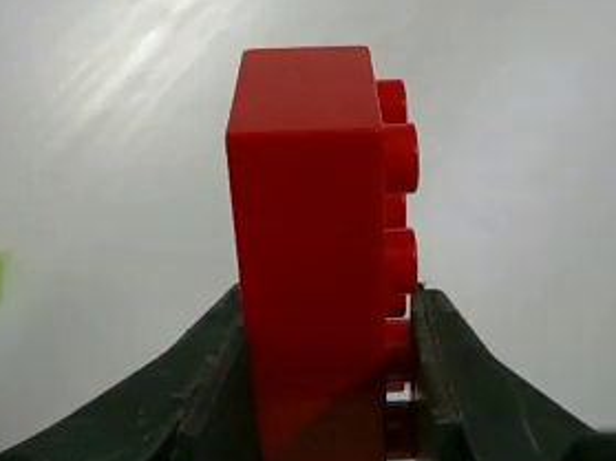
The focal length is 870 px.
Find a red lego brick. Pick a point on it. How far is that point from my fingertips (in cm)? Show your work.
Where the fingertips would meet: pixel (339, 311), depth ~ 14.9 cm
Red lego brick: pixel (323, 153), depth ~ 10.6 cm
Ahead = object depth - fingertip depth = 10.6 - 14.9 = -4.3 cm
Right of the fingertips ~ 0.0 cm
Down from the fingertips ~ -2.5 cm
Total distance = sqrt(ahead**2 + right**2 + down**2) = sqrt((-4.3)**2 + 0.0**2 + (-2.5)**2) = 5.0 cm
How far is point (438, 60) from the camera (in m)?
0.34
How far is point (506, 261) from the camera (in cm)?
34.6
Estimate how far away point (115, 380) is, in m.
0.29
